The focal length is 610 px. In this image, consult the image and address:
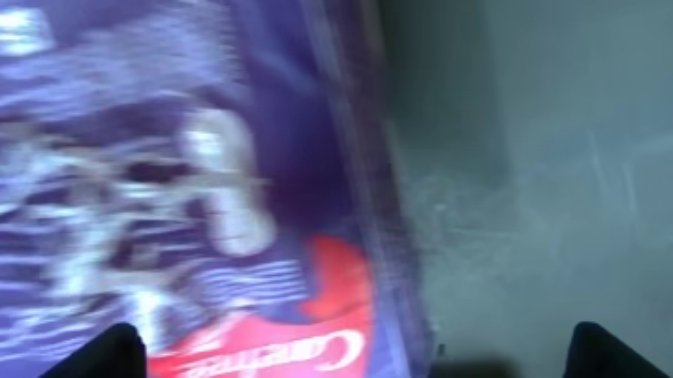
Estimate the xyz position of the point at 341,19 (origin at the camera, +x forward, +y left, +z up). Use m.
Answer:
(0.116, -0.001, 0.033)

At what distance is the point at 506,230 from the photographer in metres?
0.18

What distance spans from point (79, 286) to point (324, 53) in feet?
0.23

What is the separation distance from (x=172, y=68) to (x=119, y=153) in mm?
20

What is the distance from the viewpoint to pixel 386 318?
0.433 feet

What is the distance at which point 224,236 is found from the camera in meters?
0.12

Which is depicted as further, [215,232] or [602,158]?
[602,158]

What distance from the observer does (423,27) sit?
0.17m

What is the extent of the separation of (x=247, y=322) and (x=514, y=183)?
91 millimetres

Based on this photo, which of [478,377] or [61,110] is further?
[478,377]

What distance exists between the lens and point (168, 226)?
4.93 inches

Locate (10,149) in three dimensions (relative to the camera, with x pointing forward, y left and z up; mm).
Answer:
(124, 66, 8)

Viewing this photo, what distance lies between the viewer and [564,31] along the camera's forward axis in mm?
163

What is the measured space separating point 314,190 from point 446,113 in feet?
0.22

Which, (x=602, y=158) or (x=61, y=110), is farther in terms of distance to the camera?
(x=602, y=158)

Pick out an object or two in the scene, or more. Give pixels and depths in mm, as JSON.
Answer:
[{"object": "purple Carefree pack", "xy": [115, 141], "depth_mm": 121}]

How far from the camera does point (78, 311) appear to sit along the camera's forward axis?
133 mm

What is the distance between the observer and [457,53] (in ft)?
0.55
